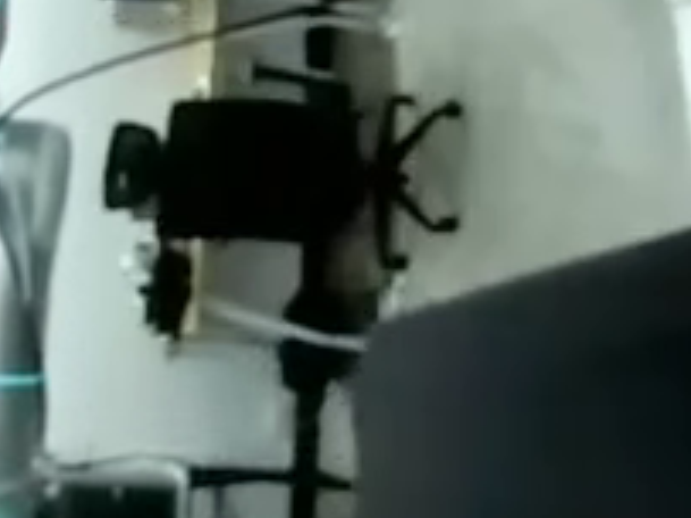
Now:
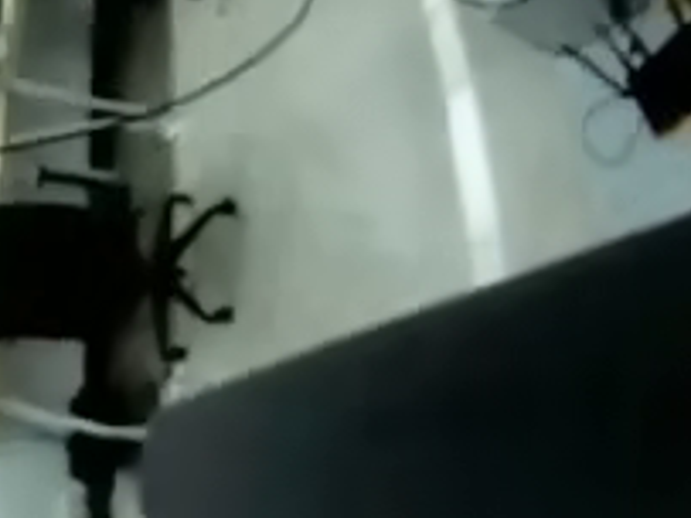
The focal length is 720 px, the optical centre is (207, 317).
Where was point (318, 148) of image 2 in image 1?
[549, 49]
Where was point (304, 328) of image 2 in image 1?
[530, 247]
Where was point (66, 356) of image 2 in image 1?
[282, 258]
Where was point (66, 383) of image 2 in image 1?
[281, 286]
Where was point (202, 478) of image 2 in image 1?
[412, 405]
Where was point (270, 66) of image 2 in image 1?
out of view
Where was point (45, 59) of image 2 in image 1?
out of view
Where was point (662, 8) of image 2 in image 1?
out of view
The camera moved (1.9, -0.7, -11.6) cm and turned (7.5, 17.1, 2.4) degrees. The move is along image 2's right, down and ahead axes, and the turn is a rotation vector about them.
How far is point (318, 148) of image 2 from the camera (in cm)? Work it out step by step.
In image 1: (549, 49)
Lens distortion: too large to triangulate
Depth by eye ≈ 205.6 cm
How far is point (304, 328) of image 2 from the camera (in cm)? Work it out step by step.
In image 1: (530, 247)
Lens distortion: too large to triangulate
Depth by eye ≈ 208.1 cm
